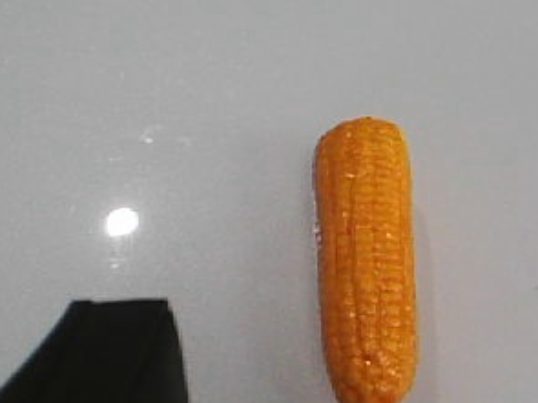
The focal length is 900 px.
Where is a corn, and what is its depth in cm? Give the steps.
Location: (362, 163)
Edge pixels: (319, 278), (413, 273)
Size in pixels = sqrt((413 - 319)^2 + (278 - 273)^2) = 94 px
True size: about 3.9 cm
Depth = focal length * true size / size in pixels = 900 * 3.9 / 94 = 37.3 cm
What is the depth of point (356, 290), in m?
0.356
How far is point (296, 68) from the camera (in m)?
0.472
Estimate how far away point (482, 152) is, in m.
0.448
